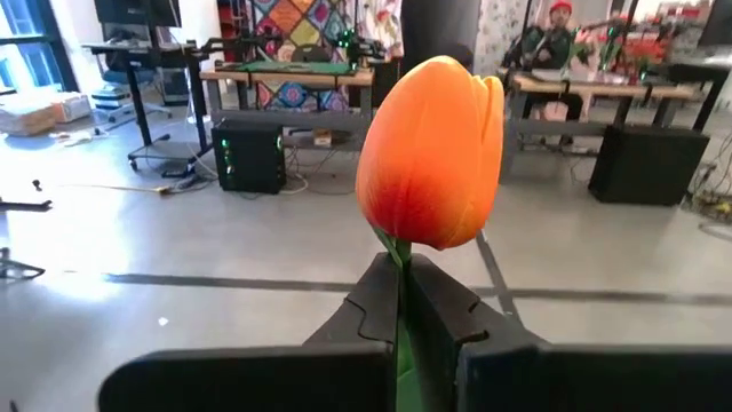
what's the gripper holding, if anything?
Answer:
it's holding an orange tulip by its green stem.
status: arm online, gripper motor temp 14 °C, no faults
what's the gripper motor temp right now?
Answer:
the gripper motor temp is 14 °C.
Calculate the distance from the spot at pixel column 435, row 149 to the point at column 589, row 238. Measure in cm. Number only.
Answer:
273
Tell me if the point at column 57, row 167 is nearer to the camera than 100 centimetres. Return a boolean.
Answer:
False
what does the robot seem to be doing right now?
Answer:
it seems to be picking up or moving a flower.
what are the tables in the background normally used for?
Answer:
they're normally used as a surface to work on or put things on.
